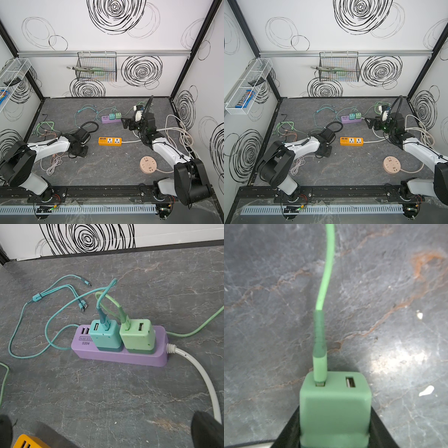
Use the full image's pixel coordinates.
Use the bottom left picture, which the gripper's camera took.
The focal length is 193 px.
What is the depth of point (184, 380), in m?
0.265
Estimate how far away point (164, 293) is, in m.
0.363
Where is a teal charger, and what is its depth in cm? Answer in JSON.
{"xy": [104, 335], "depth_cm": 26.7}
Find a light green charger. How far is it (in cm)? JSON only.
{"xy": [137, 336], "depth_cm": 24.9}
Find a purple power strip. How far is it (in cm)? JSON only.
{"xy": [118, 354], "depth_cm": 29.6}
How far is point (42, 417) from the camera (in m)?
0.318
